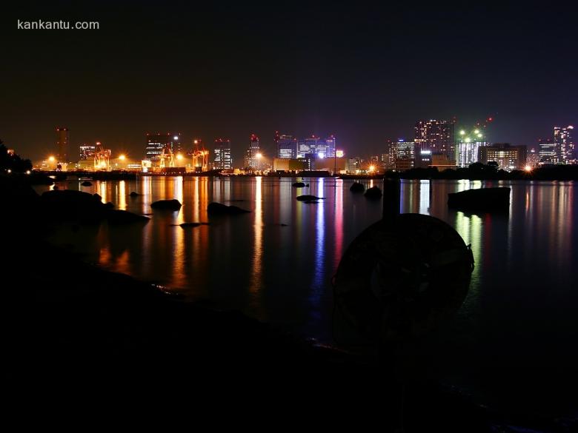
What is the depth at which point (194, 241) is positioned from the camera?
64.1 feet

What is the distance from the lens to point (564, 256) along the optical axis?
681 inches

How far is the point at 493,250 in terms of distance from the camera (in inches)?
725

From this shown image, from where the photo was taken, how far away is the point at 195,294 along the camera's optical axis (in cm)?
1104

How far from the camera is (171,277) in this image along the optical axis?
42.9 ft

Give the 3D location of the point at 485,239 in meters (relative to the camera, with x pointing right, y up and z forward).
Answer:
(9.00, -1.05, 21.16)

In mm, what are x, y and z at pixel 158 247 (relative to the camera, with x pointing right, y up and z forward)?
(-5063, -1212, 18000)

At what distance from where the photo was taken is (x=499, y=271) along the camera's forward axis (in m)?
14.5

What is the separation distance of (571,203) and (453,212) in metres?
17.0

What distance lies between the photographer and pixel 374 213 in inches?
1325

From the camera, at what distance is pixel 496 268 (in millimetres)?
14977

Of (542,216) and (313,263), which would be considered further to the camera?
(542,216)

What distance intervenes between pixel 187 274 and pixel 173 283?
3.82ft

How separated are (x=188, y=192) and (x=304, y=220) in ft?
121

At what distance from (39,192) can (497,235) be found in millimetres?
51774

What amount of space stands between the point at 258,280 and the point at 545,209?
1267 inches

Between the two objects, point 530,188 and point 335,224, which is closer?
point 335,224

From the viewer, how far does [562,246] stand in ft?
64.4

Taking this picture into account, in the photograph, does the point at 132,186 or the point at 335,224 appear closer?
the point at 335,224

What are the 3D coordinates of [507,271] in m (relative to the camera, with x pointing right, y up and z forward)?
(6.86, -1.72, 14.53)

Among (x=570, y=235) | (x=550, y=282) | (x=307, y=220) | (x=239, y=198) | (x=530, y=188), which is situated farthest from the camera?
(x=530, y=188)

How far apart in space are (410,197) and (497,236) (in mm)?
33887

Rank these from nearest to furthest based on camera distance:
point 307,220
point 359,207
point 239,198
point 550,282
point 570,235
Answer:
1. point 550,282
2. point 570,235
3. point 307,220
4. point 359,207
5. point 239,198
